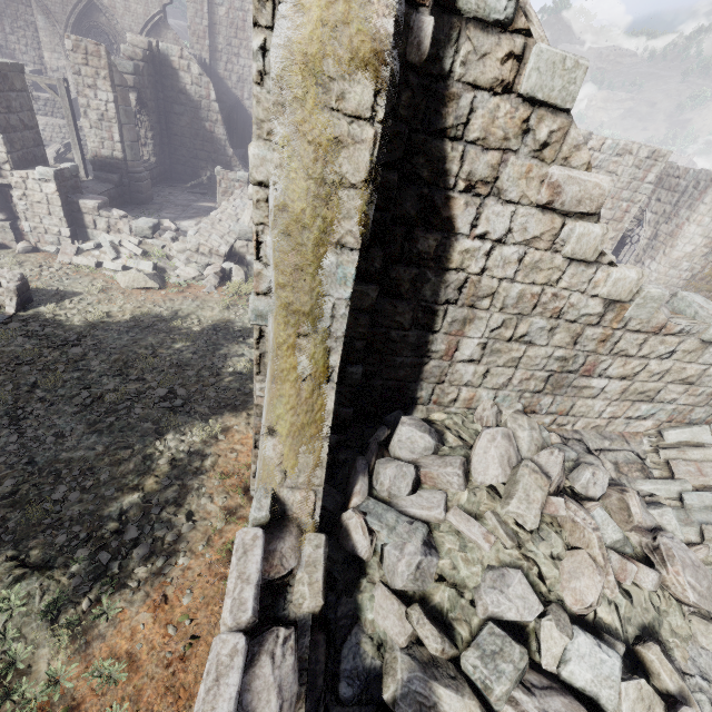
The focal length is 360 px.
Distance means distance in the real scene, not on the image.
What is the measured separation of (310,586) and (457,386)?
3293 millimetres

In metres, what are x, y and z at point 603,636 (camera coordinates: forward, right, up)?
(3.10, 2.16, -2.45)

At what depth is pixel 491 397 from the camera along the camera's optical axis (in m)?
5.38

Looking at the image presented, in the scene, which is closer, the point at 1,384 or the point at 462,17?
the point at 462,17

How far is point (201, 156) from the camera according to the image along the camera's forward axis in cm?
1967

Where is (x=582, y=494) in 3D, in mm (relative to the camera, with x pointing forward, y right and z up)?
(4434, 2819, -1725)

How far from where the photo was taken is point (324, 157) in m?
2.27

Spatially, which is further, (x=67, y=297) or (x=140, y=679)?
(x=67, y=297)

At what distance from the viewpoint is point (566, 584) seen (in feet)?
10.8

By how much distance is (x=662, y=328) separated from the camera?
4875 mm

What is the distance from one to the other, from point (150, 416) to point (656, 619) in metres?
7.86

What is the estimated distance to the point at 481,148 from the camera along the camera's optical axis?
134 inches

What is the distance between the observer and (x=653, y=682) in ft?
10.6

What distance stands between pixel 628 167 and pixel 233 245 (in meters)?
13.6

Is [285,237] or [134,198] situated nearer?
[285,237]

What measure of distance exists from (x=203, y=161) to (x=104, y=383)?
17184 mm

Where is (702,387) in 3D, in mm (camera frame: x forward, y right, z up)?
(5605, 5457, -499)

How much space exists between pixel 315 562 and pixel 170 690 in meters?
2.61

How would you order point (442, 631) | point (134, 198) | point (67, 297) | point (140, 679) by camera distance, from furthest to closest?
point (134, 198) → point (67, 297) → point (140, 679) → point (442, 631)

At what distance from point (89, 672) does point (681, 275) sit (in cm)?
2012

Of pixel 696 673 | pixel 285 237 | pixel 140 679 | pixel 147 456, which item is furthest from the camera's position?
pixel 147 456

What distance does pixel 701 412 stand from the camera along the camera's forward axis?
236 inches

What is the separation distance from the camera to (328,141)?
7.32ft
